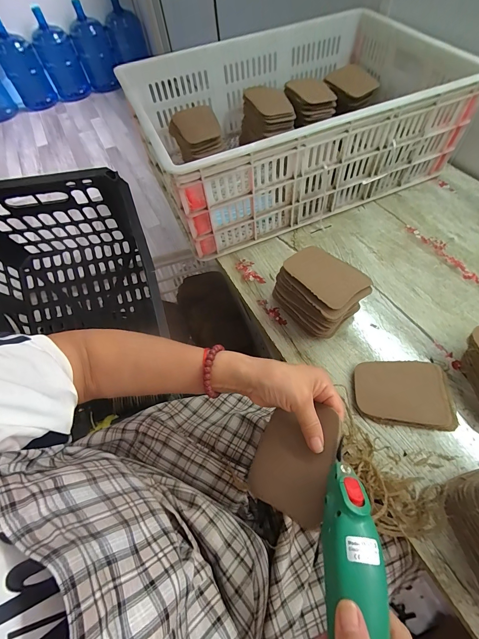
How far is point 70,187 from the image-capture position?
55.9 cm

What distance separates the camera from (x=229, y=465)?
0.370 m

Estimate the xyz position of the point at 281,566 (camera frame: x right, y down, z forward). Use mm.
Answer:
(48, 279, 307)

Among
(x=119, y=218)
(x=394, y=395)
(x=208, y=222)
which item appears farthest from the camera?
(x=119, y=218)

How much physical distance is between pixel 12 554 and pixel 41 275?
2.446 ft

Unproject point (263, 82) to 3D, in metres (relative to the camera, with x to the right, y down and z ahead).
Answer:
(0.064, -0.608, 0.764)

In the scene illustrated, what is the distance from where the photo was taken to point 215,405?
1.485 feet

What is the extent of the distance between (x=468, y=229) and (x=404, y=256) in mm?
161

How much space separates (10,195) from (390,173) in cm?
73.1

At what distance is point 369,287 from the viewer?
40.6 cm

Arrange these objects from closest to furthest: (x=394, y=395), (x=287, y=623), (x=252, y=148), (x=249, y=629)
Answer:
(x=249, y=629) < (x=287, y=623) < (x=394, y=395) < (x=252, y=148)

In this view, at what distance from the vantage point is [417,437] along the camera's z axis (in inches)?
14.31

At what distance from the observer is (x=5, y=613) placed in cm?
13.6

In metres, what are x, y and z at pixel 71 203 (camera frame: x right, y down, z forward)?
(-0.332, -0.228, 0.598)

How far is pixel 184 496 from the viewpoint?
0.310m

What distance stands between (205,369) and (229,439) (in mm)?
153

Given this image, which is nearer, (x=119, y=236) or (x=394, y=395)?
(x=394, y=395)

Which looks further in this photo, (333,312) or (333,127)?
(333,127)

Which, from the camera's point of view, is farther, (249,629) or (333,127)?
(333,127)

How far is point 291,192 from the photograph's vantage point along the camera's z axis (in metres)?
0.529

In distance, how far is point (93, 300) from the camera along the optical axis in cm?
75.9

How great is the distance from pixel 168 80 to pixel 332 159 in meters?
0.440

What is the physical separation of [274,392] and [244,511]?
0.195m
